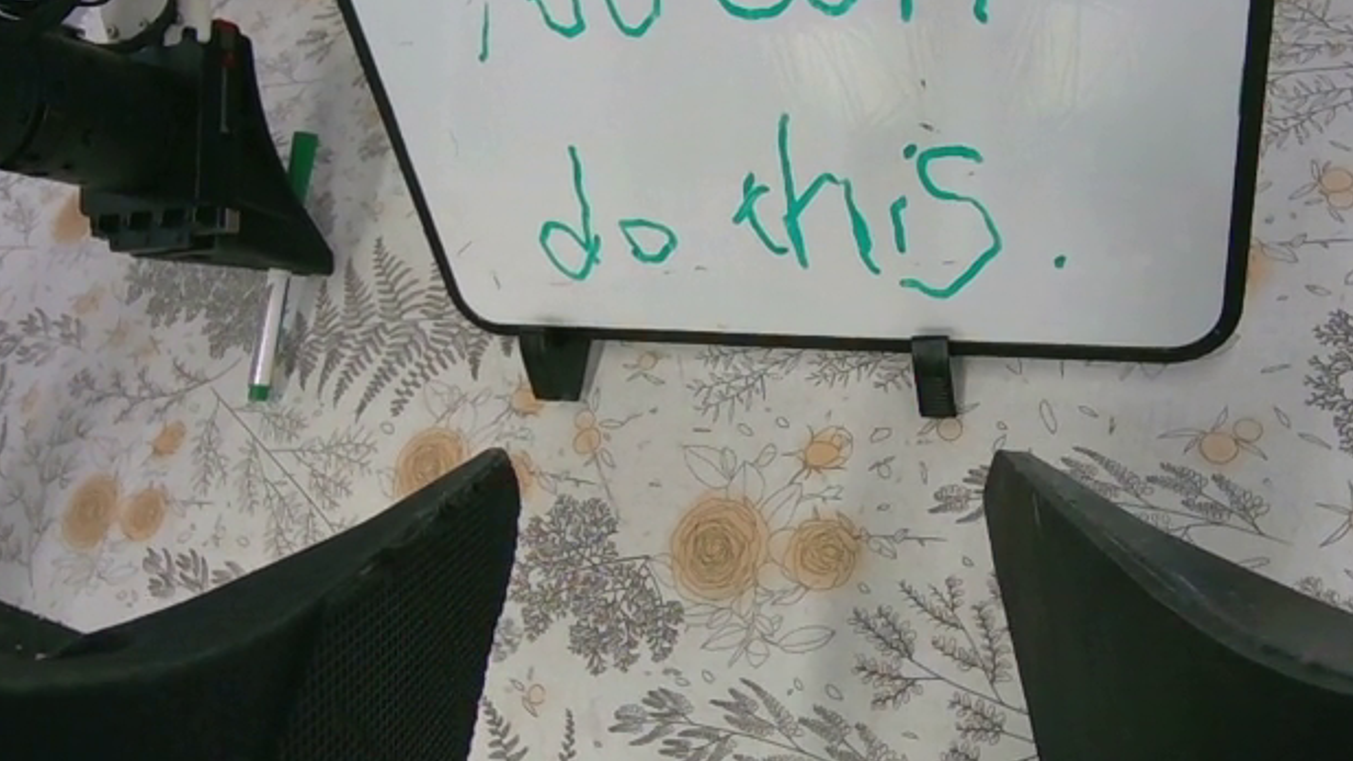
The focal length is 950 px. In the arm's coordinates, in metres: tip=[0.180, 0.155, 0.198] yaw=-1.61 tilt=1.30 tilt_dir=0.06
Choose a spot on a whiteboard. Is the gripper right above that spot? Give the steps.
Whiteboard: pixel (819, 73)
Where the gripper would land: (967, 632)
Offset right in the image ≈ -0.013 m
Offset up in the image ≈ 0.154 m
Image right, in the arm's axes = (cos(yaw), sin(yaw)) = (cos(-1.61), sin(-1.61)) = (-0.039, -0.999)
Image up, in the arm's axes = (-sin(yaw), cos(yaw)) = (0.999, -0.039)
Move = offset right * image right + offset up * image up = -0.013 * (-0.039, -0.999) + 0.154 * (0.999, -0.039) = (0.154, 0.007) m
Goal = tip + move = (0.180, 0.155) + (0.154, 0.007) = (0.334, 0.162) m
Distance to move = sqrt(0.154^2 + 0.007^2) = 0.154 m
Lined up (within 0.02 m)? 0.154 >= 0.02, so no
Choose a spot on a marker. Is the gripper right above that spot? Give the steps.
Marker: pixel (264, 358)
Where the gripper would land: (967, 632)
Offset right in the image ≈ -0.336 m
Offset up in the image ≈ 0.148 m
Image right, in the arm's axes = (cos(yaw), sin(yaw)) = (cos(-1.61), sin(-1.61)) = (-0.039, -0.999)
Image up, in the arm's axes = (-sin(yaw), cos(yaw)) = (0.999, -0.039)
Move = offset right * image right + offset up * image up = -0.336 * (-0.039, -0.999) + 0.148 * (0.999, -0.039) = (0.161, 0.330) m
Goal = tip + move = (0.180, 0.155) + (0.161, 0.330) = (0.341, 0.485) m
Distance to move = sqrt(0.161^2 + 0.330^2) = 0.367 m
Lined up (within 0.02 m)? 0.367 >= 0.02, so no
